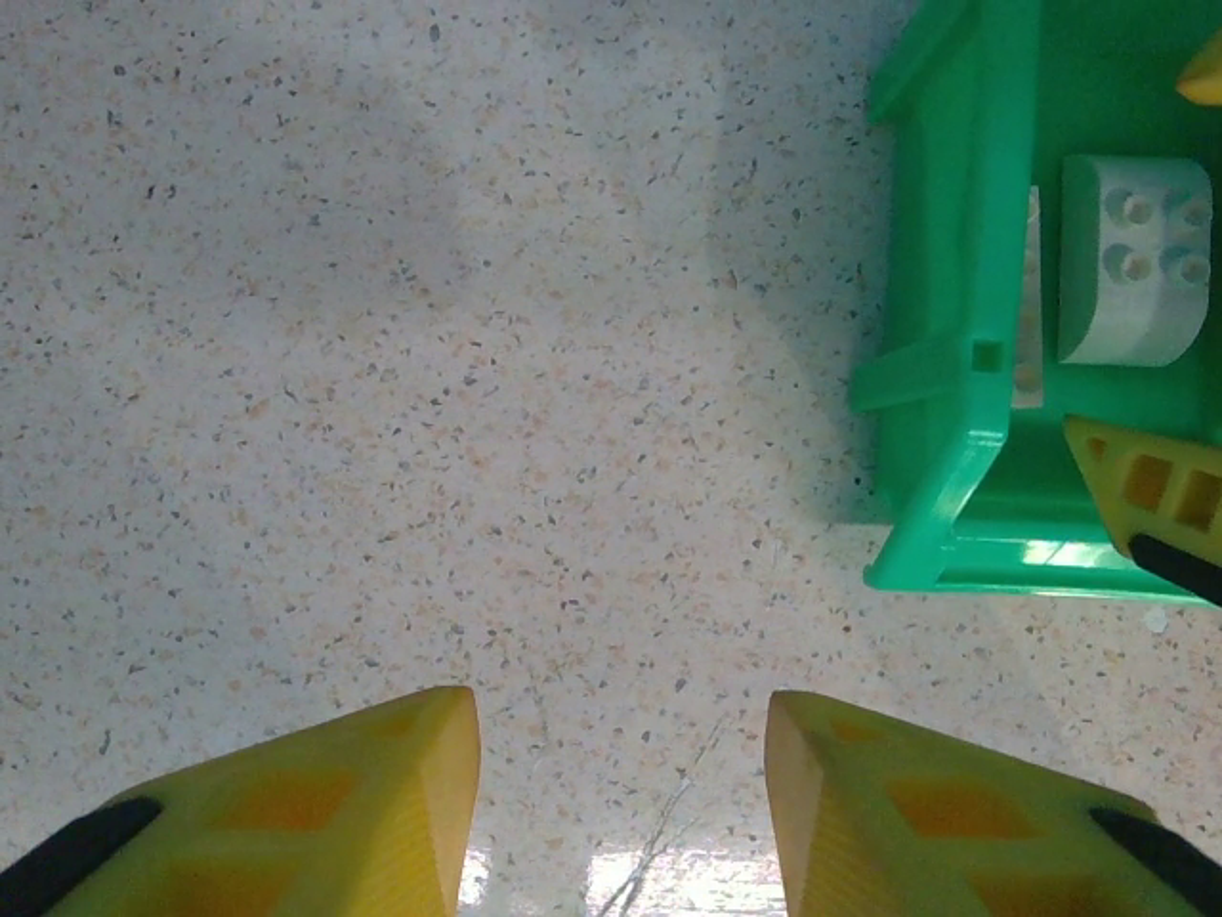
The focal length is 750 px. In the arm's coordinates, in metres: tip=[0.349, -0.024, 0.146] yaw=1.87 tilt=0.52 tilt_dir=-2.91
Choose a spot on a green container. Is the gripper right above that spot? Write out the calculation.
Green container: pixel (995, 90)
Where the gripper would land: (605, 591)
Error right in the image ≈ 0.080 m
Error up in the image ≈ 0.113 m
Image right, in the arm's axes = (cos(yaw), sin(yaw)) = (cos(1.87), sin(1.87)) = (-0.295, 0.956)
Image up, in the arm's axes = (-sin(yaw), cos(yaw)) = (-0.956, -0.295)
Move = error right × image right + error up × image up = 0.080 × (-0.295, 0.956) + 0.113 × (-0.956, -0.295) = (-0.132, 0.043) m
New position = tip + move = (0.349, -0.024) + (-0.132, 0.043) = (0.217, 0.019) m
Distance to move = √((-0.132)² + 0.043²) = 0.139 m
Lined up (within 0.02 m)? 0.139 ≥ 0.02, so no
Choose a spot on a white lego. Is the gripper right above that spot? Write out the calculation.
White lego: pixel (1135, 214)
Where the gripper would land: (605, 591)
Error right in the image ≈ 0.150 m
Error up in the image ≈ 0.109 m
Image right, in the arm's axes = (cos(yaw), sin(yaw)) = (cos(1.87), sin(1.87)) = (-0.295, 0.956)
Image up, in the arm's axes = (-sin(yaw), cos(yaw)) = (-0.956, -0.295)
Move = error right × image right + error up × image up = 0.150 × (-0.295, 0.956) + 0.109 × (-0.956, -0.295) = (-0.148, 0.111) m
New position = tip + move = (0.349, -0.024) + (-0.148, 0.111) = (0.201, 0.087) m
Distance to move = √((-0.148)² + 0.111²) = 0.185 m
Lined up (within 0.02 m)? 0.185 ≥ 0.02, so no
